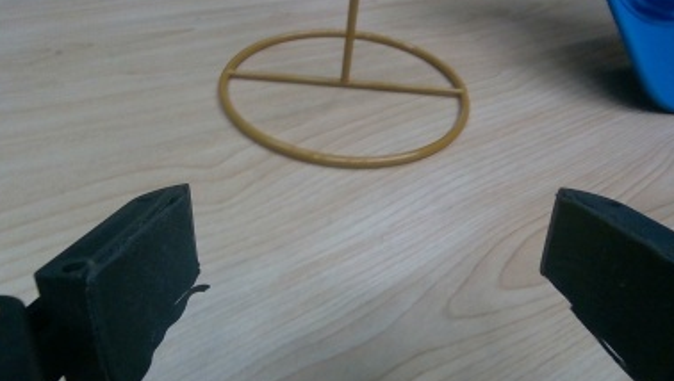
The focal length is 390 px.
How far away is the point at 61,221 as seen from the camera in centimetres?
16.2

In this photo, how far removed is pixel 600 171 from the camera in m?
0.214

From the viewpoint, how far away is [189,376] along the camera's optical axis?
0.123 metres

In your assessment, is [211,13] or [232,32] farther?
[211,13]

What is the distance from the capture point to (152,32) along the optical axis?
0.958ft

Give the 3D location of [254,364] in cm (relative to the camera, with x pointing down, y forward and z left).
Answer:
(5.7, 12.7, 2.7)

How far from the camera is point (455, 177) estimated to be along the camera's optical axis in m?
0.201

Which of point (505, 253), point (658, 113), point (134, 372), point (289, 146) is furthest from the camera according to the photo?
point (658, 113)

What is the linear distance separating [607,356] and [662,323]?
0.094 metres

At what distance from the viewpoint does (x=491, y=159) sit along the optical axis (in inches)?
8.43

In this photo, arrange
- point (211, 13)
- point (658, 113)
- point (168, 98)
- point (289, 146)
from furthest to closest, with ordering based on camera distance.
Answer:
1. point (211, 13)
2. point (658, 113)
3. point (168, 98)
4. point (289, 146)

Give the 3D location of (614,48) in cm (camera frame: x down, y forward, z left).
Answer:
(-12.4, 33.7, -24.2)

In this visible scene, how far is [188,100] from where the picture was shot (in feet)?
0.760

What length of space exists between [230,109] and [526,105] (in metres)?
0.191

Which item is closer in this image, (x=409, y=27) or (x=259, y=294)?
(x=259, y=294)

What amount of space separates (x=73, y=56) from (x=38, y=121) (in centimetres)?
7.7

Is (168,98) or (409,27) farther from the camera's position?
(409,27)

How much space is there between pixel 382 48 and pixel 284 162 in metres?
0.153

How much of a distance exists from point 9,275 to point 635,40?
1.212 ft

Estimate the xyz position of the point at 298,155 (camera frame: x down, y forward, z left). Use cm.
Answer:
(-1.8, 20.0, 2.0)

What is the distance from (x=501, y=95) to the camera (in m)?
0.264

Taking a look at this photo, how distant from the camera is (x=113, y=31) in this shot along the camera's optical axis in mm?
289

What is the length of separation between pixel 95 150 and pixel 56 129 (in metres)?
0.032
